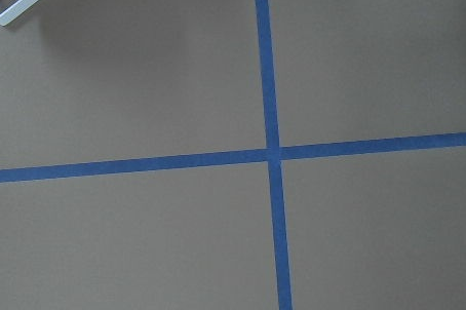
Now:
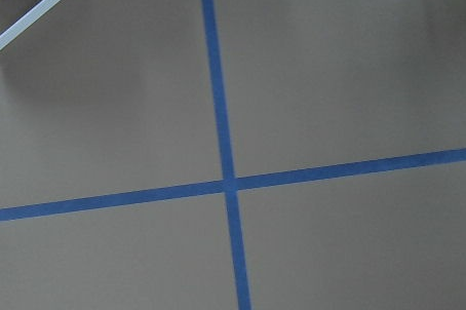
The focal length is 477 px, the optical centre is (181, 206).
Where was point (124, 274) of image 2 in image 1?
[159, 242]
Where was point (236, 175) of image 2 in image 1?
[281, 144]
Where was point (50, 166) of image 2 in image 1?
[86, 126]
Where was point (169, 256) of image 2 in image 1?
[207, 225]
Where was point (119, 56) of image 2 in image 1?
[163, 13]
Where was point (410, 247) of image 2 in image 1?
[458, 228]
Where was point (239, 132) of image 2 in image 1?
[286, 100]
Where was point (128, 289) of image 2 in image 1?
[162, 258]
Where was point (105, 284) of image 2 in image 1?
[138, 251]
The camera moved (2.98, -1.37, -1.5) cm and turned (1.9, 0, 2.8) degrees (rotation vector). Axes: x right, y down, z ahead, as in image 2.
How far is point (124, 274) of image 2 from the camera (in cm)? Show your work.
Same point in image 1: (159, 242)
Lens distortion: small
Corrected for the turn = (159, 242) rotated by (-1.9, 0, -2.8) degrees = (161, 259)
Shift in x = 161 - 124 = 37 px
Pixels from centre = 161 - 181 = -20 px
Depth = (focal length * move right - pixels from centre * move ahead) / shift = (477 * 2.98 - (-20) * (-1.5)) / 37 = (1421.46 - 30) / 37 = 1391.46 / 37 = 37.6 cm
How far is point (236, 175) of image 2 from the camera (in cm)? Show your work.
Same point in image 1: (281, 144)
Lens distortion: small
Corrected for the turn = (281, 144) rotated by (-1.9, 0, -2.8) degrees = (278, 155)
Shift in x = 278 - 236 = 42 px
Pixels from centre = 278 - 181 = 97 px
Depth = (focal length * move right - pixels from centre * move ahead) / shift = (477 * 2.98 - 97 * (-1.5)) / 42 = (1421.46 - (-145.5)) / 42 = 1566.96 / 42 = 37.3 cm
